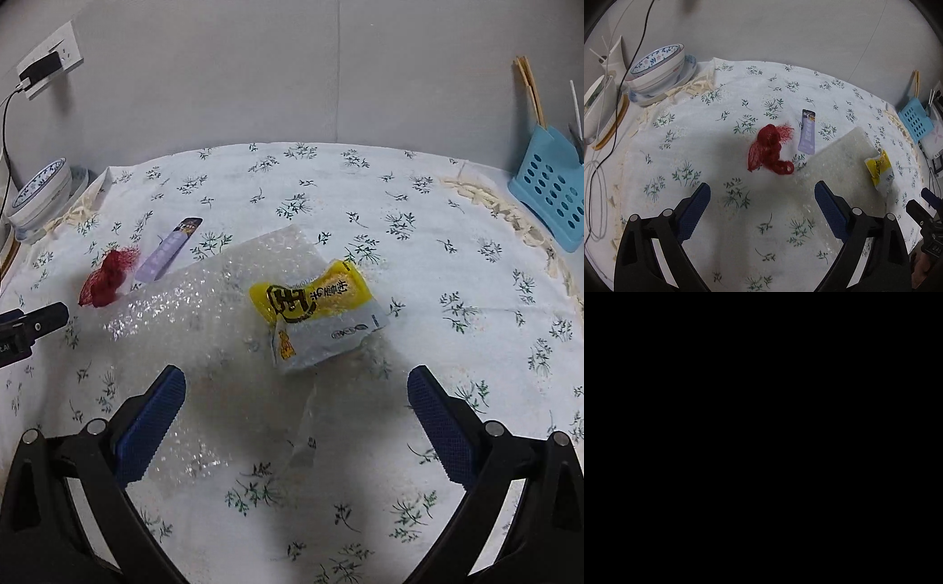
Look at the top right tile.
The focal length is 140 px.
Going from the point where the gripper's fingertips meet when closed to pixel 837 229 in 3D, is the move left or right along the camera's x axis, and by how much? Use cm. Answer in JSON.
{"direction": "right", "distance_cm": 4.8}

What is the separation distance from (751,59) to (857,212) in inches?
14.73

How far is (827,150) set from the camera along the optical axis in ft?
0.705

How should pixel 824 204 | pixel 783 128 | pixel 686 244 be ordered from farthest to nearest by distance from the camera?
pixel 783 128 → pixel 686 244 → pixel 824 204

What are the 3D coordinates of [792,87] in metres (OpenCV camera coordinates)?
(0.069, -0.134, 0.282)

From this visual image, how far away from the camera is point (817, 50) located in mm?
269

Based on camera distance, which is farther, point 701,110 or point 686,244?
point 701,110

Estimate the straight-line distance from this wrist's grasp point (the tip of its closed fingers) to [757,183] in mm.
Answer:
50

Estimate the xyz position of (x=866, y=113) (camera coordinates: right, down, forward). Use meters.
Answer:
(0.287, -0.095, 0.291)

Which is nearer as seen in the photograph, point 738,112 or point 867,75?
point 738,112

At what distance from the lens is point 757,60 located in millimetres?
312

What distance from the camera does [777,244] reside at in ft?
0.470

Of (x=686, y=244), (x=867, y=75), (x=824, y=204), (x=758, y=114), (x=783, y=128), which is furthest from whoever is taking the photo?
(x=867, y=75)

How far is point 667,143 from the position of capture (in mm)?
184

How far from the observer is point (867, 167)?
0.190 meters

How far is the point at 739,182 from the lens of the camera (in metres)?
0.175

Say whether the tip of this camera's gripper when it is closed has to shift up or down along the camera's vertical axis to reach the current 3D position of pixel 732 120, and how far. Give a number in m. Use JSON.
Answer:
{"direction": "up", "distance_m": 0.079}

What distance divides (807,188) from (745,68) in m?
0.297

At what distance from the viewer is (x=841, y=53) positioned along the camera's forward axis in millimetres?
261

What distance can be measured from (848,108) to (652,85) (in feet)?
1.425

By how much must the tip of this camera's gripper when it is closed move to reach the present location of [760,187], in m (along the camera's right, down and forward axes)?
(-0.001, 0.017, 0.046)

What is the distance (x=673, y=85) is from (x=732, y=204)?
0.251 meters

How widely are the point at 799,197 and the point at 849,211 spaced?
4.41 inches

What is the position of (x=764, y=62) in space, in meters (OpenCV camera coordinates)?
(0.005, -0.222, 0.310)

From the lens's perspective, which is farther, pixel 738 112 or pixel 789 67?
pixel 789 67

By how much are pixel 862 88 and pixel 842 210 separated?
18.31 inches

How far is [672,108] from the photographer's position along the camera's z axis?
0.210 metres
